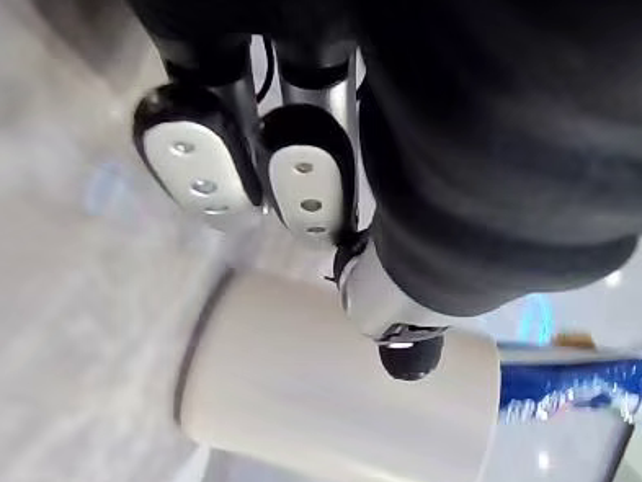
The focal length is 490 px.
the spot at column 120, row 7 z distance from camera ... 0.087 metres
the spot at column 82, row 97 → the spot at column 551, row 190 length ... 0.074 metres
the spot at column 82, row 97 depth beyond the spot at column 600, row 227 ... 0.025 metres
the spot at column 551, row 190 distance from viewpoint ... 0.059 metres
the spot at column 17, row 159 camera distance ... 0.080 metres
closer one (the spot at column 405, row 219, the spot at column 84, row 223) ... The spot at column 405, row 219
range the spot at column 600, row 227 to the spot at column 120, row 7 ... 0.082 metres
